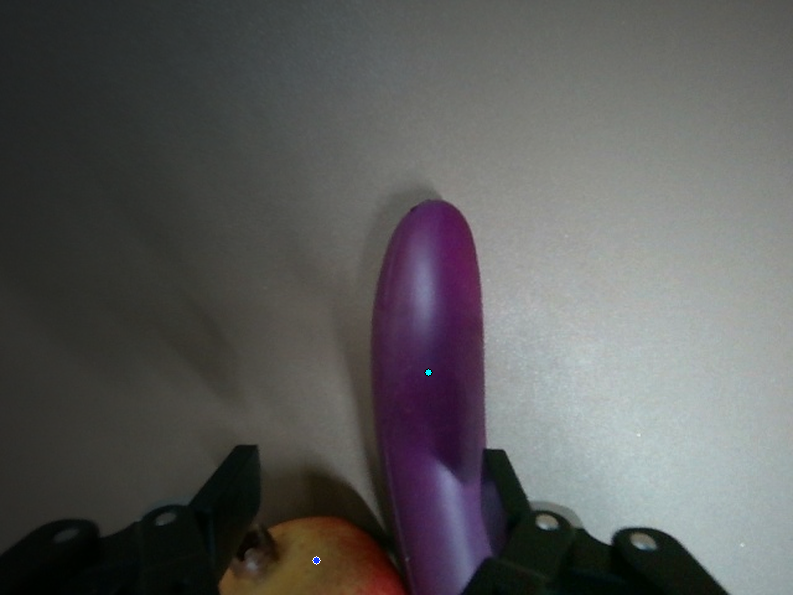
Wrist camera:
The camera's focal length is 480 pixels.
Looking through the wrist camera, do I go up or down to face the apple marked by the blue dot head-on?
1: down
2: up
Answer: 1: down
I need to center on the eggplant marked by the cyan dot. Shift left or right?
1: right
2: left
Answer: 1: right
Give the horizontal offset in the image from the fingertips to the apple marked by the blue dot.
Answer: left by 1.8 cm
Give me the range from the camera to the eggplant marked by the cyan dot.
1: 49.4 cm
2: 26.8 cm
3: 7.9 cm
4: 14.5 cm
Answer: 4: 14.5 cm
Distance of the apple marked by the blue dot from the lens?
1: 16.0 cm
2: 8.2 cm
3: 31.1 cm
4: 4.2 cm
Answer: 1: 16.0 cm
